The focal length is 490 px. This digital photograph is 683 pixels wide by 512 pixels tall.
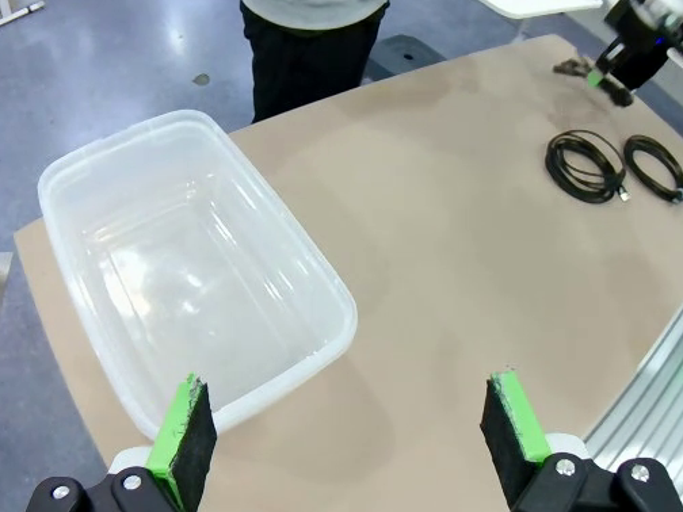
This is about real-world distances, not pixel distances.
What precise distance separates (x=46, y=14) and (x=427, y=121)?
2.772 m

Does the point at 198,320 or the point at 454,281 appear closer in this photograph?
the point at 198,320

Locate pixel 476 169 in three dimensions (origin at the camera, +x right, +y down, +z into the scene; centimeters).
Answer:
(19.9, -12.8, 70.3)

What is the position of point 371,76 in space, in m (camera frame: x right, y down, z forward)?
(0.107, -0.639, 1.672)

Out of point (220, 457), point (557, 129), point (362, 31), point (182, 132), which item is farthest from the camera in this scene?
point (362, 31)

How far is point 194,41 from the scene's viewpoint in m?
2.259

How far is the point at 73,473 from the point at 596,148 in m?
1.478

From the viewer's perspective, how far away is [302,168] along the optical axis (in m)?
0.655

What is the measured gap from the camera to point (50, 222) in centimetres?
42.3

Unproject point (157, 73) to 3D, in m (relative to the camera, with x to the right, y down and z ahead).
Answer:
(-0.858, -0.851, 2.083)

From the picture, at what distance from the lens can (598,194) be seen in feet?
2.314

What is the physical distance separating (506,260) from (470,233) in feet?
0.192

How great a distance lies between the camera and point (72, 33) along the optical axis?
87.35 inches

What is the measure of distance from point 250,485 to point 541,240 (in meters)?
0.488

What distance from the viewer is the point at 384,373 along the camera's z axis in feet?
1.666

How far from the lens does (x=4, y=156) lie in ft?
5.605

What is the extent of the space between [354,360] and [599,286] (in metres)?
0.367

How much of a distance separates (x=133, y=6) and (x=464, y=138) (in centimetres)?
252.1

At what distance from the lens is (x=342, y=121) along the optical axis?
2.355ft

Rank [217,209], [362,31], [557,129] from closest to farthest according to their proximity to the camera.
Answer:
[217,209], [557,129], [362,31]

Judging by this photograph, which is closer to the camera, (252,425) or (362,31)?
(252,425)

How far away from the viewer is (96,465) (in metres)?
1.163

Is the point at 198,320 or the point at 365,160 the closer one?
the point at 198,320
